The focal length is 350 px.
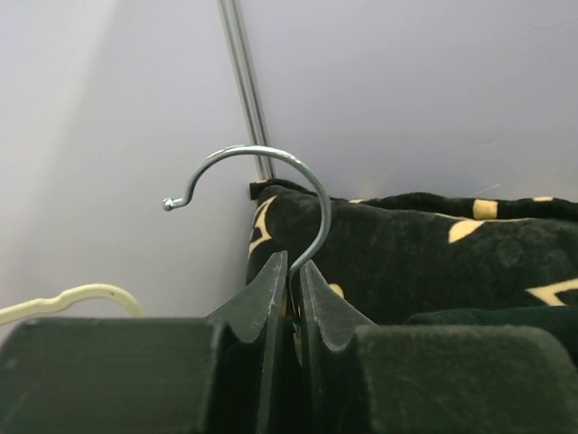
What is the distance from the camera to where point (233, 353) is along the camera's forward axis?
0.123 feet

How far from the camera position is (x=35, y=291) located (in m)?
0.480

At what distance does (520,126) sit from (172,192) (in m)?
0.573

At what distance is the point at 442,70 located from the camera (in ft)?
1.757

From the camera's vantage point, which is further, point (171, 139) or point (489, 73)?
point (171, 139)

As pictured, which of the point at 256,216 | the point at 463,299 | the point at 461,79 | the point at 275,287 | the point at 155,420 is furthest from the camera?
the point at 256,216

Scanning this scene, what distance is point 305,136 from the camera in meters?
0.726

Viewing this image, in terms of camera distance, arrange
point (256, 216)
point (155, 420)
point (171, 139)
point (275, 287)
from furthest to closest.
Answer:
point (256, 216)
point (171, 139)
point (275, 287)
point (155, 420)

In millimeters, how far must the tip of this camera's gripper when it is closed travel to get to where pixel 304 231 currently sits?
460

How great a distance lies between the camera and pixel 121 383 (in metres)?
0.031

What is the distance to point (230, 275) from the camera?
0.785 metres

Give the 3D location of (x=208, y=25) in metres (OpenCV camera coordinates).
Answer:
(-0.160, -0.361, 0.649)

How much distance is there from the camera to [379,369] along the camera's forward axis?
32 millimetres

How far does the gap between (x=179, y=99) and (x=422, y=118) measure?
42.2 cm

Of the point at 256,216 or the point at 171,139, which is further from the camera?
the point at 256,216

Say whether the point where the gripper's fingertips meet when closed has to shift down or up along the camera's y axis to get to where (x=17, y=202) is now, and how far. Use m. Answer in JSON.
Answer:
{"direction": "up", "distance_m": 0.041}

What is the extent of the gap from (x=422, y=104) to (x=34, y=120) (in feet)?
1.854

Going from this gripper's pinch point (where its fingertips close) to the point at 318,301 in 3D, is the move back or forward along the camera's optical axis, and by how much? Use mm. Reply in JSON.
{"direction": "back", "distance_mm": 56}

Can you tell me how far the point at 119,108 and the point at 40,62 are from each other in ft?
0.368

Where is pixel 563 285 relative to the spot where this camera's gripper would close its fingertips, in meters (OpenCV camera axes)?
(0.309, 0.056, 0.251)

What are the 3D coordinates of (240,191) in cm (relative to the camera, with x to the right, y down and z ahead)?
(-11.8, -6.3, 77.4)

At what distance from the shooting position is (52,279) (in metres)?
0.496

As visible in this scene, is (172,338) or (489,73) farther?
(489,73)

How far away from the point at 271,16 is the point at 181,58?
0.589 feet

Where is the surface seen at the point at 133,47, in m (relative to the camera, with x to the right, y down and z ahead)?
(-0.253, -0.270, 0.547)

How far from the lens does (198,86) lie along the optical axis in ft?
2.137

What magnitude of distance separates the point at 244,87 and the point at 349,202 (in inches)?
12.51
